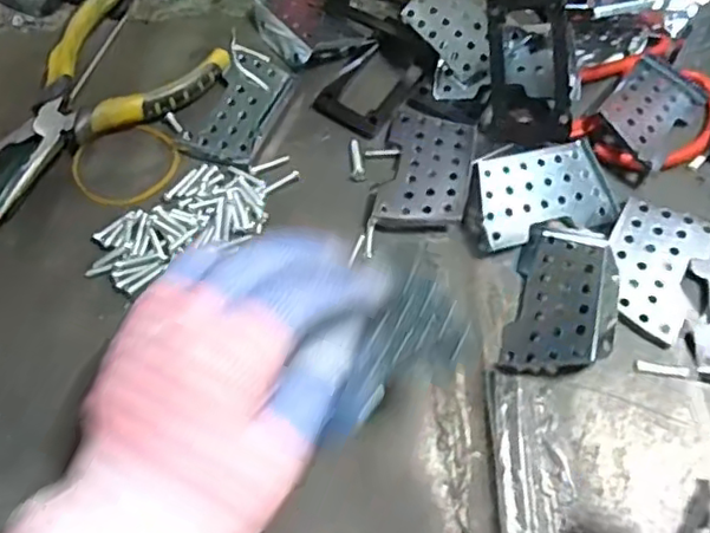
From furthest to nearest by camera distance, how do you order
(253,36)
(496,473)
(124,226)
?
(253,36) > (124,226) > (496,473)

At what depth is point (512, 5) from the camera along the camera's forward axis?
1.162ft

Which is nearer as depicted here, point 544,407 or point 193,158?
point 544,407

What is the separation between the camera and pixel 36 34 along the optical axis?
42.7cm

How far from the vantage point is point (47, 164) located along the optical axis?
14.91 inches

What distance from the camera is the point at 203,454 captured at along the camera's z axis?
221 millimetres

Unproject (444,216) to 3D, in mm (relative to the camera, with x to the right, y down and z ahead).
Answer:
(46, -26, 356)

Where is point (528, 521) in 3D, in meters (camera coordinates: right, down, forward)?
(0.073, 0.104, 0.311)

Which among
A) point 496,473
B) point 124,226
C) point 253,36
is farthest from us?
point 253,36

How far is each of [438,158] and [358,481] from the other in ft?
0.533

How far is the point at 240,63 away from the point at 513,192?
175mm

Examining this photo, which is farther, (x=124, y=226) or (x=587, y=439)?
(x=124, y=226)

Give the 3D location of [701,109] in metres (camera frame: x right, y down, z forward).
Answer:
(0.194, -0.088, 0.382)

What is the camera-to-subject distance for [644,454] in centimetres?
32.1

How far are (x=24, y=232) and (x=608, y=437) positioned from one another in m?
0.305

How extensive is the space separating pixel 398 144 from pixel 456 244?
65 mm

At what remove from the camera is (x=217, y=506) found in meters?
0.223

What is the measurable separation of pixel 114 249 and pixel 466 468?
19.8 centimetres

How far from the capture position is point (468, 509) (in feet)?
1.025

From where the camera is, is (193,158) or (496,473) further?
(193,158)

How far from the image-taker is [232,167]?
37.5 centimetres

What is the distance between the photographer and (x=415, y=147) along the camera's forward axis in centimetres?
37.4

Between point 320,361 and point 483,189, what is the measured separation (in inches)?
5.43
